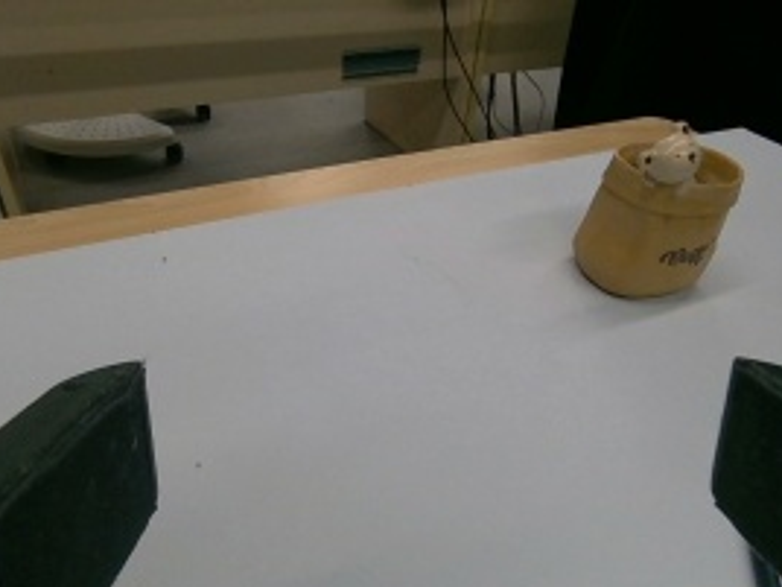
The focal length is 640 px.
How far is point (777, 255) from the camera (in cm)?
45.4
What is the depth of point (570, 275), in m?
0.418
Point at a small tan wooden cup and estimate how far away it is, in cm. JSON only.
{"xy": [649, 229], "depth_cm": 37.1}
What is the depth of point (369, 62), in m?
1.552
